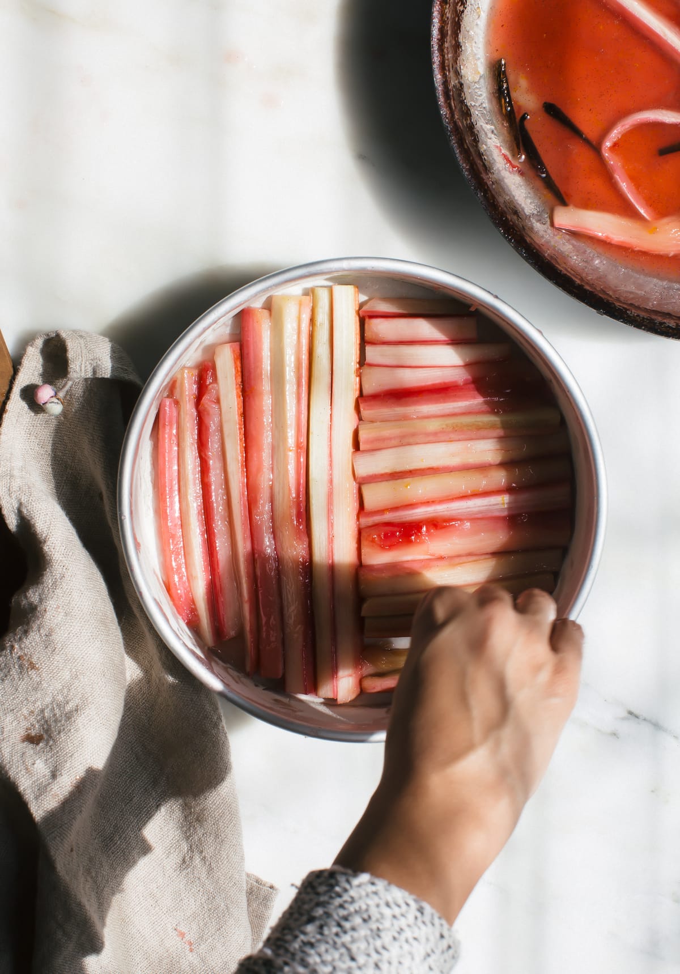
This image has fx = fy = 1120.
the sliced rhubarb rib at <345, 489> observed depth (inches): 21
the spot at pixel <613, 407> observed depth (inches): 22
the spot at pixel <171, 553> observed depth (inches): 20
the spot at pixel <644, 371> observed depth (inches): 22
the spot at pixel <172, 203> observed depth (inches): 21
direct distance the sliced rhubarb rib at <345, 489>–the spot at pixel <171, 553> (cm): 9
